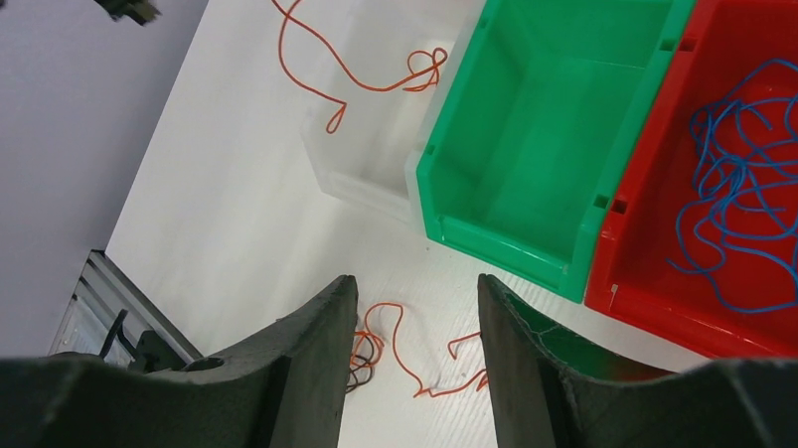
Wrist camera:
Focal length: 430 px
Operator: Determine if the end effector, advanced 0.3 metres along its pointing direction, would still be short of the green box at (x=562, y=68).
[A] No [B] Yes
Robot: A
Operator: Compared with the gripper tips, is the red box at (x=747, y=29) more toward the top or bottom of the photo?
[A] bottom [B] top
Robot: B
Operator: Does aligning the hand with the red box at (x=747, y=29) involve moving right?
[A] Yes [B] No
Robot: A
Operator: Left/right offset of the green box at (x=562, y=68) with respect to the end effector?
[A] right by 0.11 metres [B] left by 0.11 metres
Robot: A
